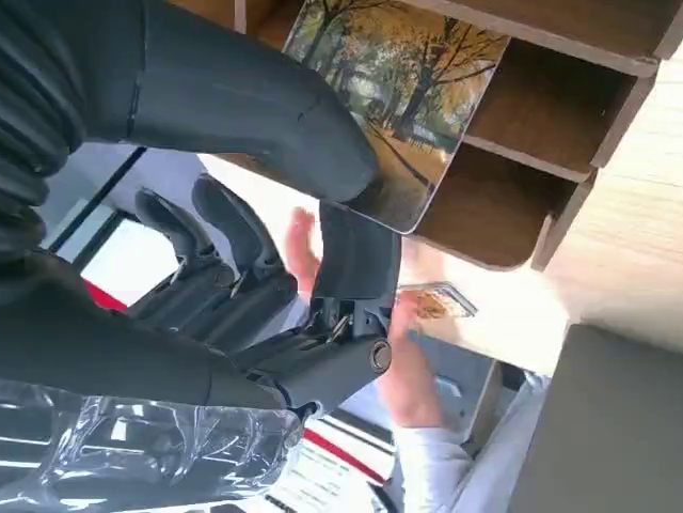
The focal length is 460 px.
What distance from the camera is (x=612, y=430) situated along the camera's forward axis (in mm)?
326

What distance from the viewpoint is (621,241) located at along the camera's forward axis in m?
0.295

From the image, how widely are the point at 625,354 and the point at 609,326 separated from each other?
0.097ft

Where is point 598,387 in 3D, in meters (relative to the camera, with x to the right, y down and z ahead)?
(0.201, 0.103, 0.352)

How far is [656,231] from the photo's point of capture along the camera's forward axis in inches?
10.72

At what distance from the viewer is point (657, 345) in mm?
377

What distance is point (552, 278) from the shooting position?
14.78 inches

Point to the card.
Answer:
[407,90]

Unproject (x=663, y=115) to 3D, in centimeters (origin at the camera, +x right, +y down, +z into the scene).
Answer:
(14.9, -6.5, 20.7)

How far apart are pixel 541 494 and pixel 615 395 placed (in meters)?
0.104

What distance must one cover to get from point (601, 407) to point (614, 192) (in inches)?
6.84

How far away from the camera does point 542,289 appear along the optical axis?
1.306 feet

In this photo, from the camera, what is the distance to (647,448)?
0.314 m

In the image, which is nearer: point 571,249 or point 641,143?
point 641,143

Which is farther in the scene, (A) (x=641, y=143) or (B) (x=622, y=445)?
(B) (x=622, y=445)

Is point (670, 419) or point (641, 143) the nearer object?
point (641, 143)

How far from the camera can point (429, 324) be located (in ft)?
1.984

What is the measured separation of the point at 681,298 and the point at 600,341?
0.268 ft
